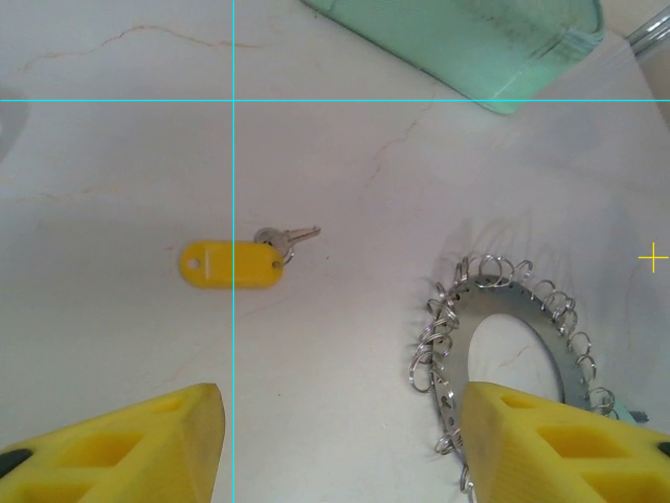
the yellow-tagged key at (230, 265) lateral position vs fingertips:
2in left
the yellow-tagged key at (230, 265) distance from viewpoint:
8in
